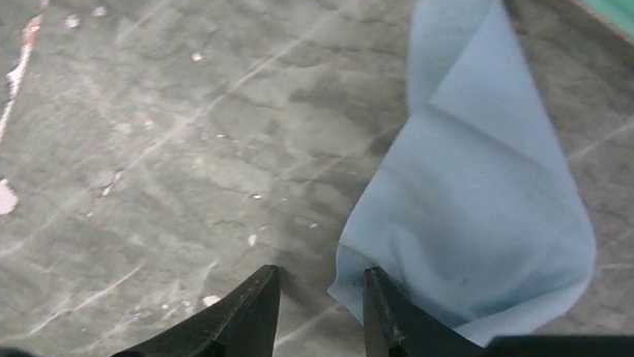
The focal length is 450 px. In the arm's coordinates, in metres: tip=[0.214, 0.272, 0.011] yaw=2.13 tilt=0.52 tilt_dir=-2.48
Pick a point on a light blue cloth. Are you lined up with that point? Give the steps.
Light blue cloth: at (468, 221)
Where the gripper would land: (322, 270)
Gap right in the picture: about 0.046 m
Gap up in the picture: about 0.019 m
Picture right, in the arm's axes = (cos(yaw), sin(yaw)) = (cos(2.13), sin(2.13)) = (-0.531, 0.848)
Picture up, in the arm's axes = (-sin(yaw), cos(yaw)) = (-0.848, -0.531)
Move = gap right * picture right + gap up * picture up = 0.046 * (-0.531, 0.848) + 0.019 * (-0.848, -0.531) = (-0.041, 0.029) m
Goal = tip + move = (0.214, 0.272) + (-0.041, 0.029) = (0.173, 0.301) m
Distance to move = sqrt((-0.041)^2 + 0.029^2) = 0.050 m
Lined up (within 0.02 m)? 0.050 >= 0.02, so no
